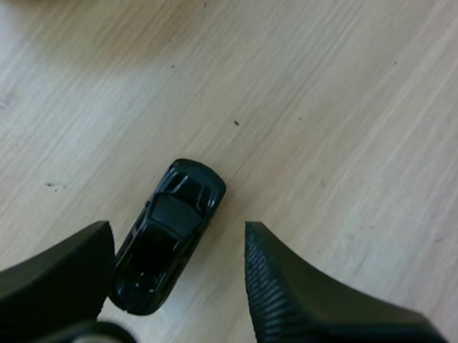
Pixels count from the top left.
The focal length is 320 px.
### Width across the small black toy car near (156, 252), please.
roughly 2.7 cm

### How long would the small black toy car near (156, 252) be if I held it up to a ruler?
roughly 6.8 cm

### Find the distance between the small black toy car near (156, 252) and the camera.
roughly 13.0 cm

